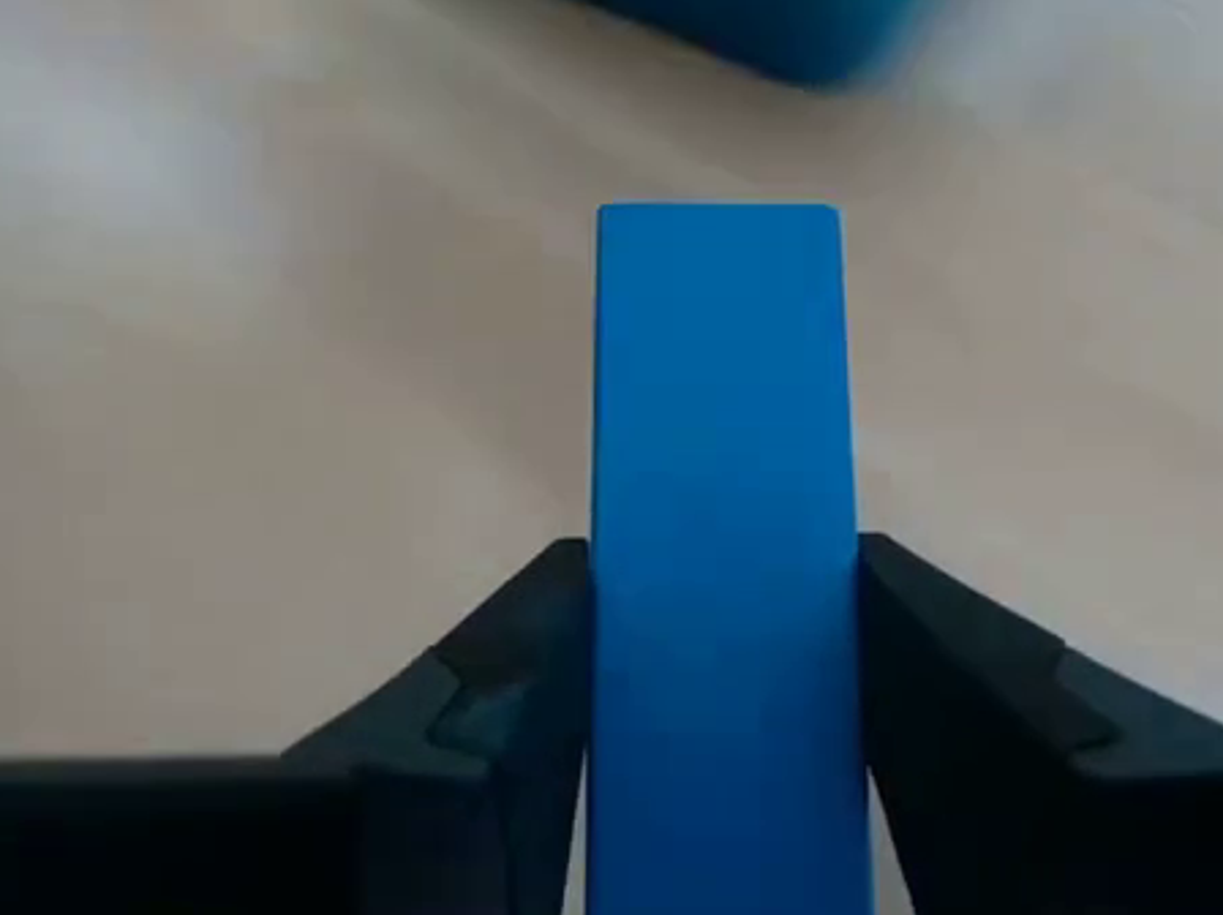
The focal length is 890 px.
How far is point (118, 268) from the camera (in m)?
0.248
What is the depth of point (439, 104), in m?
0.249
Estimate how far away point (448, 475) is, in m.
0.211
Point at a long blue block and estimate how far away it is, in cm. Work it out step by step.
Pixel: (728, 837)
Edges: (595, 566), (853, 566)
Apparent size = 853 - 595 = 258 px
True size ≈ 2.8 cm
Distance = focal length × true size / apparent size = 890 × 2.8 / 258 = 9.7 cm
